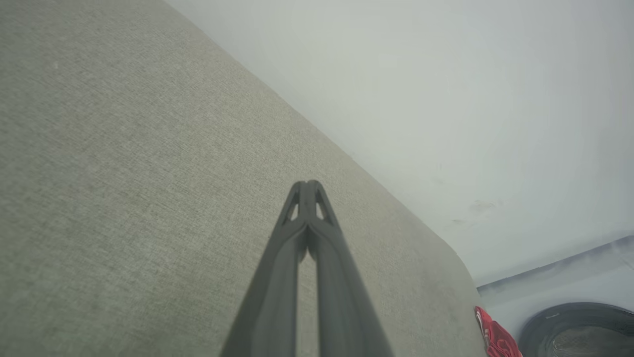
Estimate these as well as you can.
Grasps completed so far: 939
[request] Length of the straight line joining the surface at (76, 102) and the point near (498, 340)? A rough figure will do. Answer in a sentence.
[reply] The surface at (76, 102) and the point near (498, 340) sit about 709 millimeters from each other.
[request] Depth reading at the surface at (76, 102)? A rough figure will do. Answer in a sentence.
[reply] Measured from the camera, the surface at (76, 102) is 173 millimeters away.
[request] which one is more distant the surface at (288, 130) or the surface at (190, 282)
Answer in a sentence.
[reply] In terms of distance to the camera, between the surface at (288, 130) and the surface at (190, 282) the larger belongs to the surface at (288, 130).
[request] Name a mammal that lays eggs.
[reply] The platypus is a mammal that lays eggs.
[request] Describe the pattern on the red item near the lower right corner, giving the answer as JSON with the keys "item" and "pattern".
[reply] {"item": "red item", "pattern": "white markings on red"}
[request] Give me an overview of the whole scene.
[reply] A dark gripper points out over a broad, mostly bare surface that is beige-grey and finely textured. A pale, plain area lies beyond its edge. In the lower right corner there is a red item with white markings next to a dark, rounded object.
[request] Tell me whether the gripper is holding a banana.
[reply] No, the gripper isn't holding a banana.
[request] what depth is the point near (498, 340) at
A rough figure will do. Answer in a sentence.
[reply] The range from the camera to the point near (498, 340) is 448 millimeters.
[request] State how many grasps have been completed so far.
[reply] 939 grasps have been completed so far.
